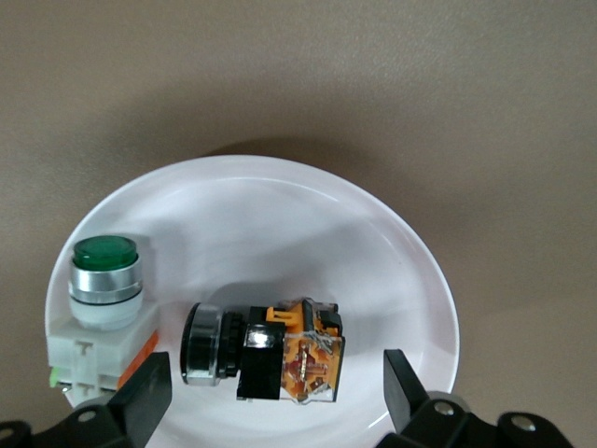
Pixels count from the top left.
**To help someone find the white-and-green switch at x=101, y=308, should I tell them to look left of the orange switch at x=266, y=359 in the image?
1: yes
2: no**
1: yes

**Sweeping your eyes right to left across the picture, which one do you see second, the white-and-green switch at x=101, y=308 or the orange switch at x=266, y=359?
1: the orange switch
2: the white-and-green switch**
2: the white-and-green switch

